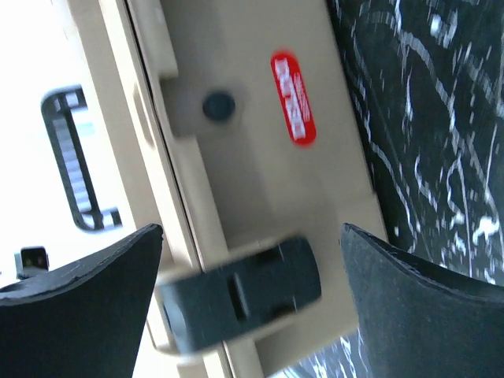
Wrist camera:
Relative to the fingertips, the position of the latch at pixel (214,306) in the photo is lower.
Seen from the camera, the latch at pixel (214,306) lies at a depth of 0.193 m.
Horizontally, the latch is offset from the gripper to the left.
